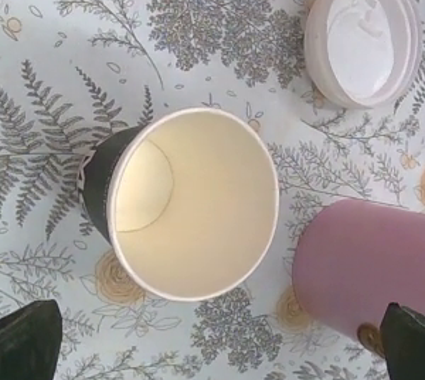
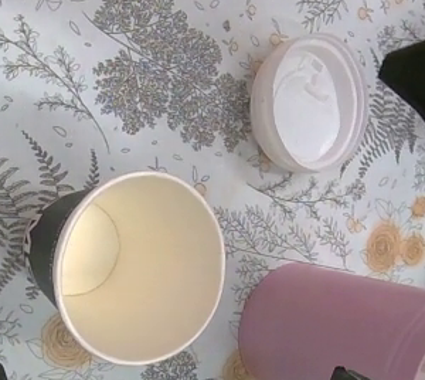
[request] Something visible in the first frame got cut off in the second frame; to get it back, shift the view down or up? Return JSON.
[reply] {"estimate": "down"}
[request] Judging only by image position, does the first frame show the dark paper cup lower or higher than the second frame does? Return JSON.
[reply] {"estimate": "higher"}
